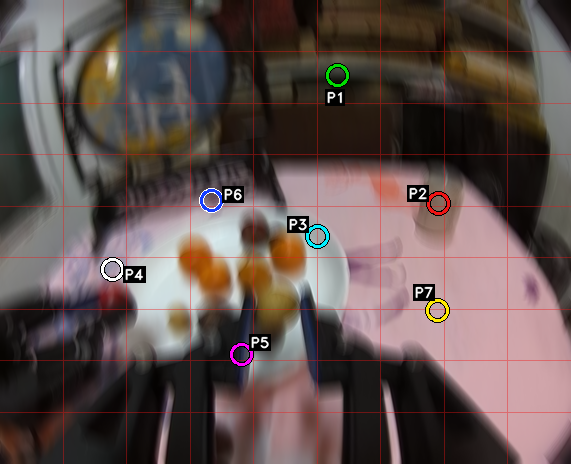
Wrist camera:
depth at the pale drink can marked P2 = 25.7 centimeters
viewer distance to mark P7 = 19.4 centimeters
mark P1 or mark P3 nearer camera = mark P3
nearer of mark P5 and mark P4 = mark P5
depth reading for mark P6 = 43.8 centimeters
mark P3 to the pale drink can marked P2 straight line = 17.2 centimeters
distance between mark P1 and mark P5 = 116.8 centimeters
